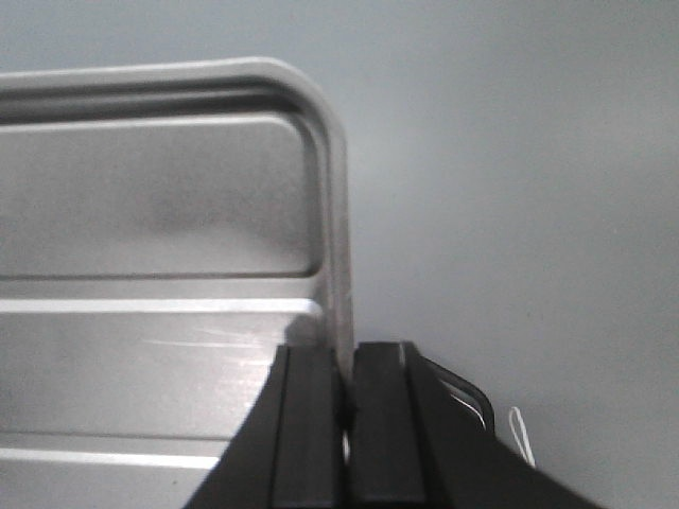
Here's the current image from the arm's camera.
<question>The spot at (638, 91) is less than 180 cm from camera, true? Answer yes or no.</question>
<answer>Yes</answer>
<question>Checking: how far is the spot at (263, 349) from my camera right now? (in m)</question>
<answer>0.145 m</answer>
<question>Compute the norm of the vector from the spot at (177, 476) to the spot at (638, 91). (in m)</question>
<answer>1.111 m</answer>
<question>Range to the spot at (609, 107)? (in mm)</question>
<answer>1015 mm</answer>
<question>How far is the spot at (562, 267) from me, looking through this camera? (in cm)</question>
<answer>101.6 cm</answer>
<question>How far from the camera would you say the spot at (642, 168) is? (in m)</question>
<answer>1.019 m</answer>
